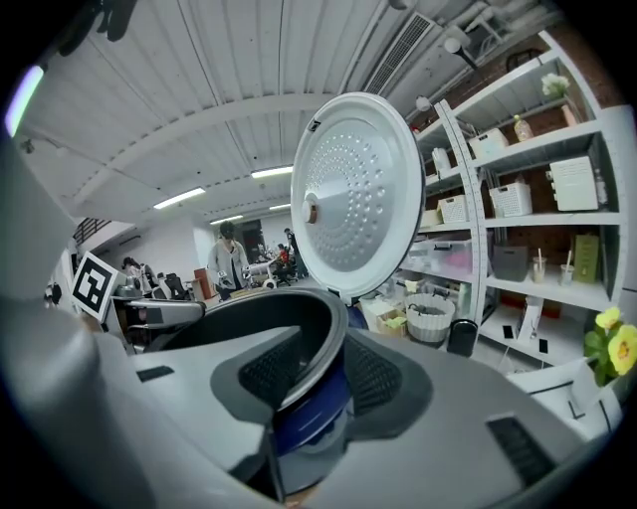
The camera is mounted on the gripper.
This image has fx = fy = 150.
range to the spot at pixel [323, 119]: 0.17 m.
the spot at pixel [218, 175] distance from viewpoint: 2.54 m.
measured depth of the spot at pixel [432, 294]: 1.17 m.
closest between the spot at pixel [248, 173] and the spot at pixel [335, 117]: The spot at pixel [335, 117].
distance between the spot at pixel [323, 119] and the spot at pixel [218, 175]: 3.53 m.
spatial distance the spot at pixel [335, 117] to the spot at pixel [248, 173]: 3.57 m.
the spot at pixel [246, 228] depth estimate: 5.26 m.
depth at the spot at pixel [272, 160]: 2.66 m.
